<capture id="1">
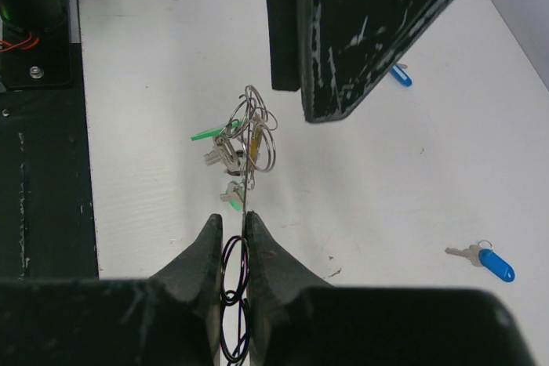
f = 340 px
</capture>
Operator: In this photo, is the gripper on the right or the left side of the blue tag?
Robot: left
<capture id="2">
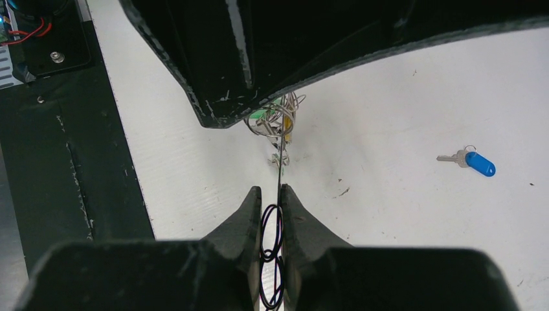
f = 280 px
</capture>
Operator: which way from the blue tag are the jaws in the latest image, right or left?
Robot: left
